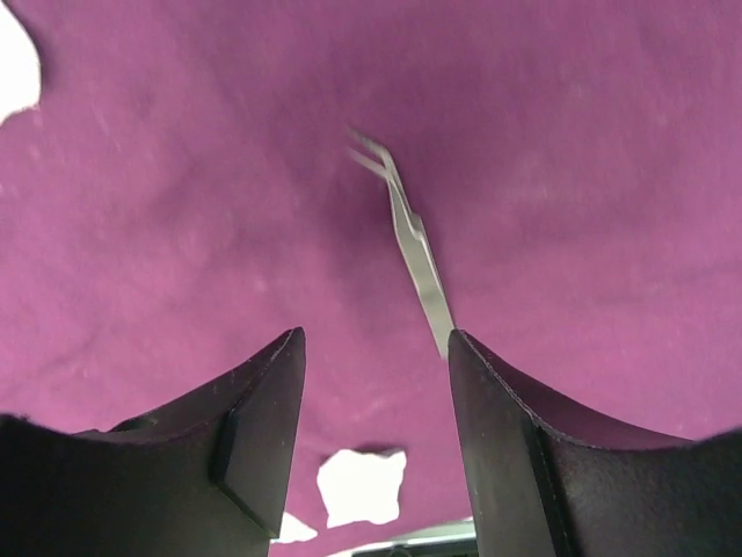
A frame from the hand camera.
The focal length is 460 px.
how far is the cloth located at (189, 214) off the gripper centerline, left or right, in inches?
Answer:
left 2.3 inches
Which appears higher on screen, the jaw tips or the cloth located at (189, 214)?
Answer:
the cloth located at (189, 214)
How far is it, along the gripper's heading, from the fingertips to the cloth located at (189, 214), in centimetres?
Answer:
2.7 centimetres
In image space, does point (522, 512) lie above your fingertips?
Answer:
no
